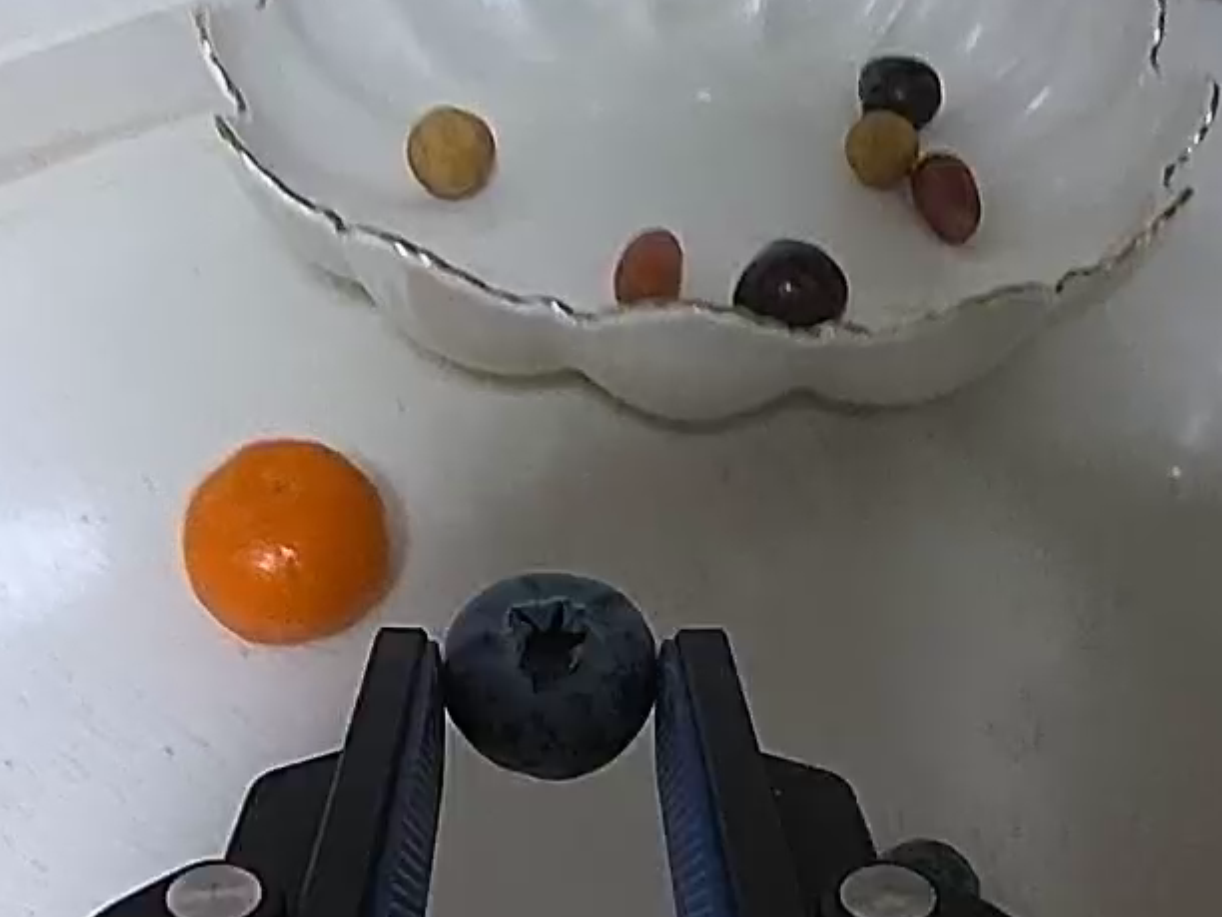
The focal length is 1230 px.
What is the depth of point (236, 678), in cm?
25.5
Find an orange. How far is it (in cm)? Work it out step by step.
Location: (288, 552)
Endpoints: (184, 557), (385, 523)
Size in the image = √((385 - 184)² + (557 - 523)²) = 204 px
True size ≈ 4.3 cm
Depth = focal length · true size / size in the image = 1230 · 4.3 / 204 = 25.9 cm
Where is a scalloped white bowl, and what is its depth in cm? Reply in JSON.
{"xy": [665, 28], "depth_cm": 42.8}
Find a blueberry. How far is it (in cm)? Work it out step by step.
Location: (544, 660)
Endpoints: (549, 572), (549, 778)
Size in the image = 778 - 572 = 206 px
True size ≈ 2.1 cm
Depth = focal length · true size / size in the image = 1230 · 2.1 / 206 = 12.5 cm
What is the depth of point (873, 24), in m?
0.41
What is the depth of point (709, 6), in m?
0.43
